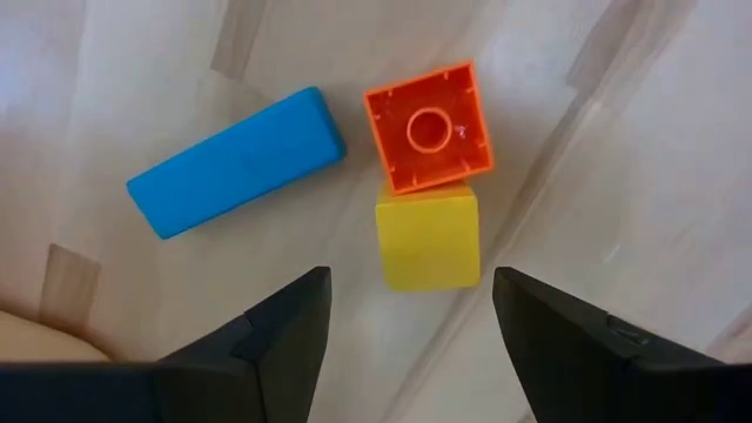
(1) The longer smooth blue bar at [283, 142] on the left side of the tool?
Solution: yes
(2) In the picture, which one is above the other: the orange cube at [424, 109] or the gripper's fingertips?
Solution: the orange cube at [424, 109]
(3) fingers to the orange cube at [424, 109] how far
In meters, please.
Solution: 0.049m
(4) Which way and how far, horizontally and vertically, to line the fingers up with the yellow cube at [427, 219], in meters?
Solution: right by 0.004m / up by 0.016m
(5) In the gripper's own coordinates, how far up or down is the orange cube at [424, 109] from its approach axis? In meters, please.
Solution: up by 0.047m
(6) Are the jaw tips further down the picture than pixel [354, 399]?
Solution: no
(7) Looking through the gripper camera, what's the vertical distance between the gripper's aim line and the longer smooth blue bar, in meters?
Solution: up by 0.036m
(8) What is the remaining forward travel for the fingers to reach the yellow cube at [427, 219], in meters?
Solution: 0.008m
